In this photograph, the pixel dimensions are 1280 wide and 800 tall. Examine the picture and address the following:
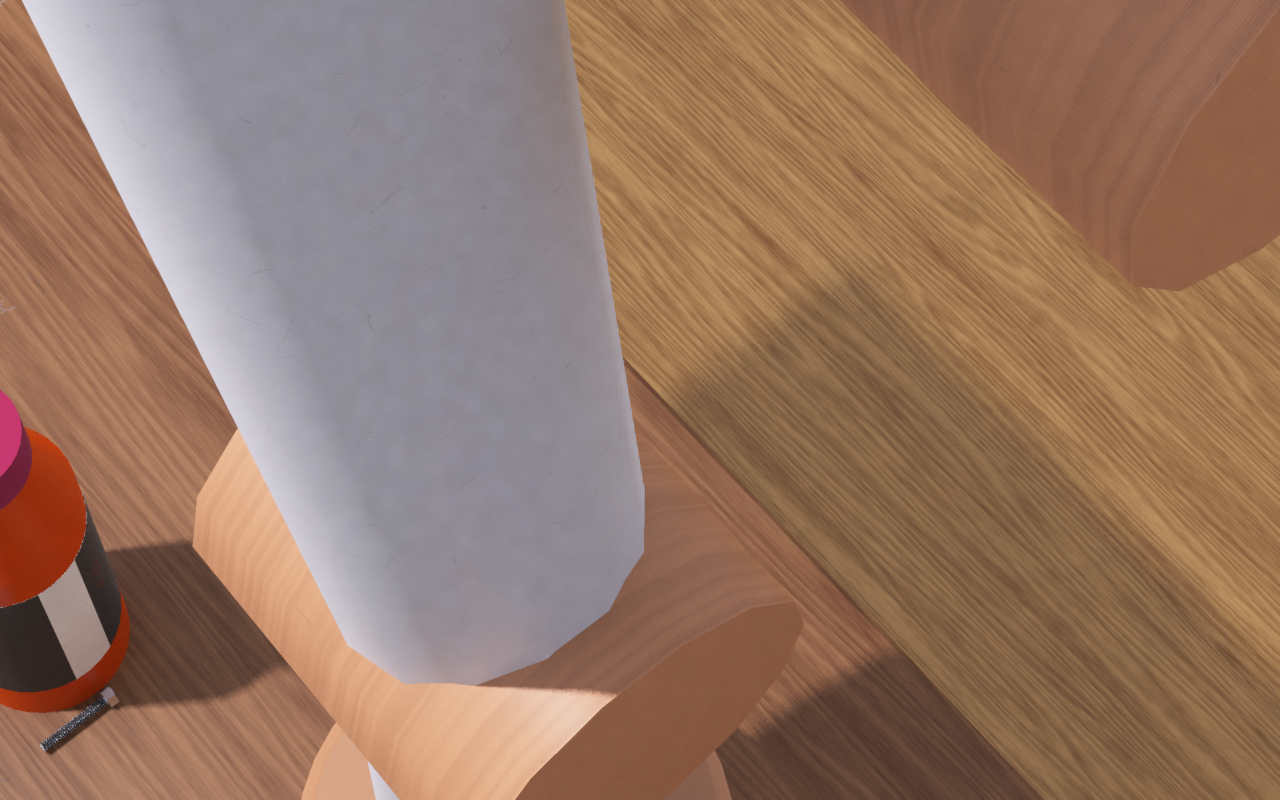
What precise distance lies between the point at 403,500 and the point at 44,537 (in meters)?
0.257

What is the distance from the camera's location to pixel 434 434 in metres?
0.386

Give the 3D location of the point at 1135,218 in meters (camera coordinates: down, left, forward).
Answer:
(-0.020, -0.055, 0.305)

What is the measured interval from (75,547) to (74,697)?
7.0 cm

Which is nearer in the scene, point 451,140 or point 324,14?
point 324,14

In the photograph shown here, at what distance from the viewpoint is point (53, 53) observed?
30.8cm

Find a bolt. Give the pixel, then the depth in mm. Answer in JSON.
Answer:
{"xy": [81, 718], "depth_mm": 708}

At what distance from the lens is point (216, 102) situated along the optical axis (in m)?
0.298

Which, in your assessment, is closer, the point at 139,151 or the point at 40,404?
the point at 139,151

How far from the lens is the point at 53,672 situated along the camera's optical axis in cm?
69.1

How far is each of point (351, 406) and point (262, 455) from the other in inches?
1.73

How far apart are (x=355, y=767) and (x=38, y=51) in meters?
0.257

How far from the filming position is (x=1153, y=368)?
5.834ft

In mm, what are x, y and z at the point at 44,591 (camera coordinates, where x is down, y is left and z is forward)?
(45, 141, 652)

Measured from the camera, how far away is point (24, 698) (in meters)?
0.703

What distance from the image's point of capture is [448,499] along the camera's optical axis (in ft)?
1.339

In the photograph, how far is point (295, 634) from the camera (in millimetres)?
514

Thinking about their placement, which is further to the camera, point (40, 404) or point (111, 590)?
point (40, 404)
